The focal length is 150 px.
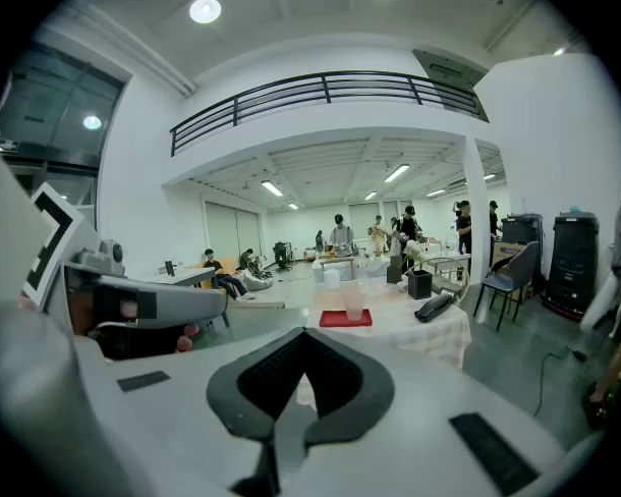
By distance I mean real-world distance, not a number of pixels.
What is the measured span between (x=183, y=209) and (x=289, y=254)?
3.65 m

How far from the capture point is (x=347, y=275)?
243.4 cm

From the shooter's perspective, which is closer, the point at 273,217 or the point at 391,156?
the point at 391,156

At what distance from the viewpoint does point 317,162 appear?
313.1 centimetres

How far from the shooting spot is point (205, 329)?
160.8 cm

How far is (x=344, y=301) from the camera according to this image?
56.1 cm

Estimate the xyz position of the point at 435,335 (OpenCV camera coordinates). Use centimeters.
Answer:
(41.1, 28.5, 38.2)

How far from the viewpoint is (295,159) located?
285.9 centimetres

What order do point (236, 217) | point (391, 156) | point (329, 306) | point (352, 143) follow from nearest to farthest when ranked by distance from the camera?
point (329, 306)
point (352, 143)
point (391, 156)
point (236, 217)

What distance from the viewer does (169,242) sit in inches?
86.16

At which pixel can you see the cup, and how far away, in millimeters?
(353, 302), 534 millimeters

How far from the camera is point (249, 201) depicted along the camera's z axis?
501.0cm

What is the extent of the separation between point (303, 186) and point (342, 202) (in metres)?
1.59

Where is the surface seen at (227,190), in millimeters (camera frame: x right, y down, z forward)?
(-2280, -1590, 3771)

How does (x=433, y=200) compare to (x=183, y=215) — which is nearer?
(x=183, y=215)

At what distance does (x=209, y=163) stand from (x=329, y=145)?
6.773ft

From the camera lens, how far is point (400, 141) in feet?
7.78

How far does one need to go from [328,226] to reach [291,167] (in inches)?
107.21
